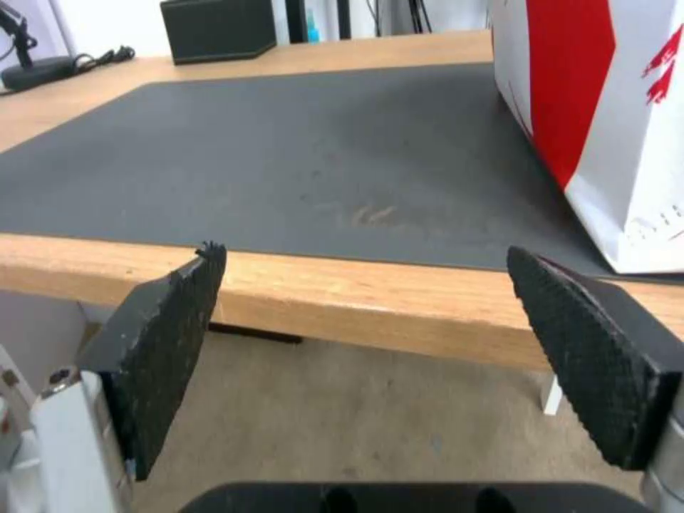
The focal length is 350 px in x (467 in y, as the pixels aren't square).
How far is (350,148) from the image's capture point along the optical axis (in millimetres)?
346

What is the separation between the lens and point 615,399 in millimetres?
77

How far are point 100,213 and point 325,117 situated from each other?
0.795 feet

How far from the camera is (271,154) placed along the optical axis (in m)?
0.357

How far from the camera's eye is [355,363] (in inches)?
51.15

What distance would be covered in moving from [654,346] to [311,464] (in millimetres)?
1145

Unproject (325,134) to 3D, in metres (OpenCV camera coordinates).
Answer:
(-0.019, -0.099, 0.379)

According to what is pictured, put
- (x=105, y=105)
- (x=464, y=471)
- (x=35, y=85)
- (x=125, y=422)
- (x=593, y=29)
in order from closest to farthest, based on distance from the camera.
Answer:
1. (x=125, y=422)
2. (x=593, y=29)
3. (x=105, y=105)
4. (x=35, y=85)
5. (x=464, y=471)

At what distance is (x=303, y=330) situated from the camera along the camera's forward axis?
0.718 feet

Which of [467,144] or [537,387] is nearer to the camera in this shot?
[467,144]

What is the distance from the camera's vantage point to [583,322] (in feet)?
0.286

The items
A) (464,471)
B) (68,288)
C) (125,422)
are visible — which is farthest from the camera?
(464,471)

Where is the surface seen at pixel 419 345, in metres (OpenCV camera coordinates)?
(0.044, 0.039, 0.199)

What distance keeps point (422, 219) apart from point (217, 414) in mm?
1185

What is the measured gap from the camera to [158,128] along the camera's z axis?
1.450ft

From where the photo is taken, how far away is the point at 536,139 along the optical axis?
0.259 m

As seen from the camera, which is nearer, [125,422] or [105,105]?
[125,422]

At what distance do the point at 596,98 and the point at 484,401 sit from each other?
1.127m

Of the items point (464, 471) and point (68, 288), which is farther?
point (464, 471)

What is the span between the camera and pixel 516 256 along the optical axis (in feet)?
0.402

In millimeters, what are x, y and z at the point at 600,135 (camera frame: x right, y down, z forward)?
(137, -48, 183)

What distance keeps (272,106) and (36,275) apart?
0.947 ft

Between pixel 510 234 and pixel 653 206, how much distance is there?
0.070m
